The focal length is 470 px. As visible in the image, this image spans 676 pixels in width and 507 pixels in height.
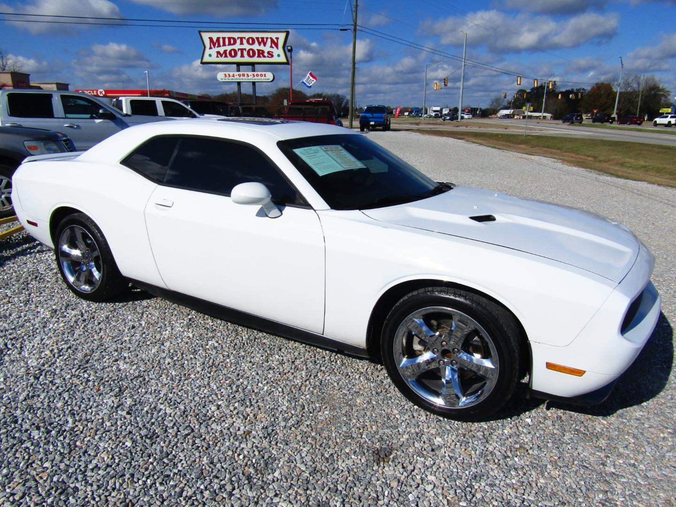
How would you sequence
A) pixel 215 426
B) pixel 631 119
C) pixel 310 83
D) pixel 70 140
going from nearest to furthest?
pixel 215 426 < pixel 70 140 < pixel 310 83 < pixel 631 119

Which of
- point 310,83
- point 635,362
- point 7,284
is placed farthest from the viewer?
point 310,83

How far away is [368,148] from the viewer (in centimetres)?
374

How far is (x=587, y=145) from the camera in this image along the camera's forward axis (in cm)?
2217

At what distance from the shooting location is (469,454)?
235 cm

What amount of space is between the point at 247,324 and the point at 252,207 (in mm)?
785

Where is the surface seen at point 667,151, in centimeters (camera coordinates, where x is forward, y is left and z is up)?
(1759, -1228, 379)

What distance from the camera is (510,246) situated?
2.46 m

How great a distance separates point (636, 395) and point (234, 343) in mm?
2611

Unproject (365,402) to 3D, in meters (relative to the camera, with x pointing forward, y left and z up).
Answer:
(2.76, -0.16, -0.87)

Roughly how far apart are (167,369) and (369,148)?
2190 millimetres

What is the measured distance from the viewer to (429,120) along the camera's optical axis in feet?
250

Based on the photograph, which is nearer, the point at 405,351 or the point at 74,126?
the point at 405,351

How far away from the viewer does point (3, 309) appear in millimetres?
3846

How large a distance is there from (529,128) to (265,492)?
150ft

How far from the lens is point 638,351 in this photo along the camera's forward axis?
2.29m

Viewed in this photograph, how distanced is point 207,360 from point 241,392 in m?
0.46

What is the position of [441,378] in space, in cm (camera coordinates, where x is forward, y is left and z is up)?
(262, -58, -69)

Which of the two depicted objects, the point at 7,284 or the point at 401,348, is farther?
the point at 7,284

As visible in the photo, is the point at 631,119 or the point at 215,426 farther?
the point at 631,119

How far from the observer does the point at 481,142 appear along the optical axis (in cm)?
2592

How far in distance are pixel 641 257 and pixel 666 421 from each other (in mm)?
911

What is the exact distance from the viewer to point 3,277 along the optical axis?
4531 millimetres
